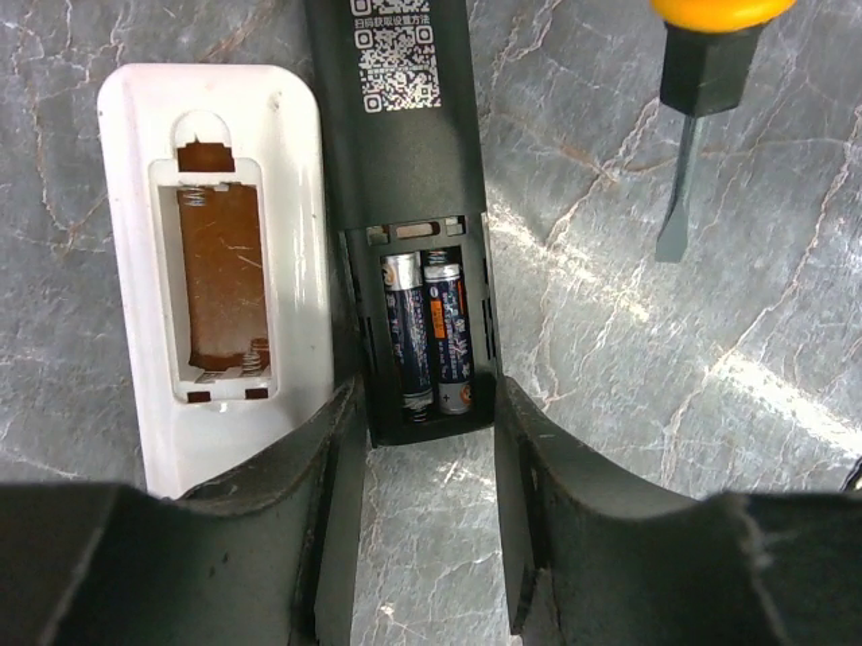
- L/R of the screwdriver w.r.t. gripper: Right.
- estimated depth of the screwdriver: 72 millimetres.
